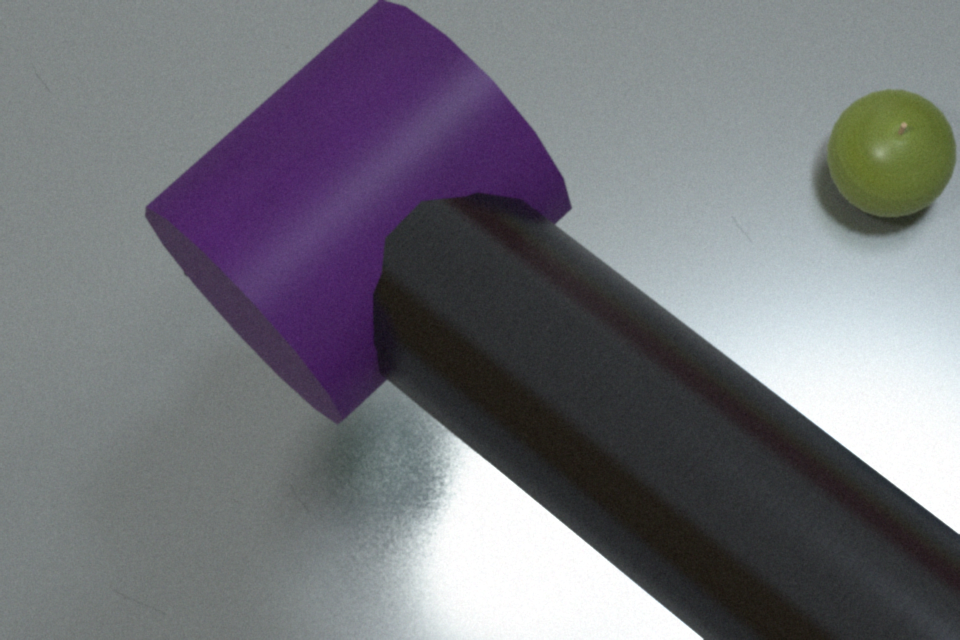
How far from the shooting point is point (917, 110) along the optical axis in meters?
1.12

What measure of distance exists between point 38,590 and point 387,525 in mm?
165

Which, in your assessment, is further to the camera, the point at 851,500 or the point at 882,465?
the point at 882,465

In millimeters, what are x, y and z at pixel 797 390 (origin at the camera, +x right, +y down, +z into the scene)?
(151, 34, 1136)

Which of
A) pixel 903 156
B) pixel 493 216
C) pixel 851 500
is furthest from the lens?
pixel 903 156

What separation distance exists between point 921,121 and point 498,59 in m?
0.21

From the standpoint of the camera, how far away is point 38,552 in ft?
3.67

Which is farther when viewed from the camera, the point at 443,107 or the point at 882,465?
the point at 882,465

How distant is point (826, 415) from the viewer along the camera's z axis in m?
1.13

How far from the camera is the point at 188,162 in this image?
1172mm

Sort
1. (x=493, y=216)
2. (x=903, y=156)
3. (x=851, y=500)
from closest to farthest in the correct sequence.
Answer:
1. (x=851, y=500)
2. (x=493, y=216)
3. (x=903, y=156)

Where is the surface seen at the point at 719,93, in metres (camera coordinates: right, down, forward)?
(0.118, -0.112, 1.178)

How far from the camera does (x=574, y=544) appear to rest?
111.7cm

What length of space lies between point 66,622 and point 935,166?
0.46 meters

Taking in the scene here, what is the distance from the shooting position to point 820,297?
1.15 meters

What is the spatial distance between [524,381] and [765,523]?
0.249 feet

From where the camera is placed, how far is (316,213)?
65.1cm

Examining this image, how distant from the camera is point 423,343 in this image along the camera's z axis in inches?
25.60

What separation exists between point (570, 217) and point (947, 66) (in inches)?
7.97

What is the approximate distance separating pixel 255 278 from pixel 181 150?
1.769 feet

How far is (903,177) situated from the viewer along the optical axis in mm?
1112

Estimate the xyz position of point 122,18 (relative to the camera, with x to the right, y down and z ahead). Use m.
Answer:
(-0.179, -0.151, 1.193)

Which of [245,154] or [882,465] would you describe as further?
[882,465]
